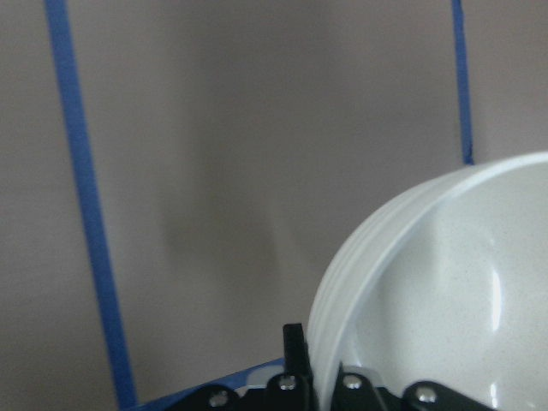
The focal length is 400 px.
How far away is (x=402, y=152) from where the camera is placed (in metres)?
0.268

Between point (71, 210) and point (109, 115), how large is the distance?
5.4cm

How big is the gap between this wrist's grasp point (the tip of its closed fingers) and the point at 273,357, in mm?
99

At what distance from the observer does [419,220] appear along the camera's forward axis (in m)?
0.125

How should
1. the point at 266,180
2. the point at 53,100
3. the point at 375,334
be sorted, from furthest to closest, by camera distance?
the point at 266,180 > the point at 53,100 > the point at 375,334

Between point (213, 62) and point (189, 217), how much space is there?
0.293ft

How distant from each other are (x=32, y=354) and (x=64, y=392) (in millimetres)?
28

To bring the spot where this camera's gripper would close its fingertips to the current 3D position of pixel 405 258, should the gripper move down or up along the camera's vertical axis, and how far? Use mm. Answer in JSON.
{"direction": "up", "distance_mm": 35}

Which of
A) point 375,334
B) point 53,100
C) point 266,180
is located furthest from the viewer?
point 266,180

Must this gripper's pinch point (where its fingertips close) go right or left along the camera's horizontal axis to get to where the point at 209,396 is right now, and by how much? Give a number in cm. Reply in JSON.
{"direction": "left", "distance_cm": 3.0}

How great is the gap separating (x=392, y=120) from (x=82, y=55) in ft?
0.615

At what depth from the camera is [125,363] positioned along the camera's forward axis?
22.3 centimetres

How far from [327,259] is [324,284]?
10.2cm

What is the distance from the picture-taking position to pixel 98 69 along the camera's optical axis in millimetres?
207

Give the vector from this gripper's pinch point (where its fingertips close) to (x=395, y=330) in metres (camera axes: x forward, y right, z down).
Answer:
(0.018, 0.041, -0.002)

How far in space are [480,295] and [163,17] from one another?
212 mm

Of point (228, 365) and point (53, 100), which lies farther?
point (228, 365)

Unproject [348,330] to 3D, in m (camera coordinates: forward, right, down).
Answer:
(0.125, 0.023, 0.039)

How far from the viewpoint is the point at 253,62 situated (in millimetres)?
232

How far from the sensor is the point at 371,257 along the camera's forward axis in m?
0.131

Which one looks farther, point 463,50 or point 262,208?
point 463,50

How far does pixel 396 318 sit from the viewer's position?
17.8 centimetres

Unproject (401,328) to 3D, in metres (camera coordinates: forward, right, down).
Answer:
(0.179, 0.056, 0.055)

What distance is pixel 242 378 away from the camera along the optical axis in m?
0.246

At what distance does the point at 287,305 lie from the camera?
0.824 feet

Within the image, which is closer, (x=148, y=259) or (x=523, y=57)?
(x=148, y=259)

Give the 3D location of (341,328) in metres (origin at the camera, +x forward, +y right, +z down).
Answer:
(0.125, 0.020, 0.038)
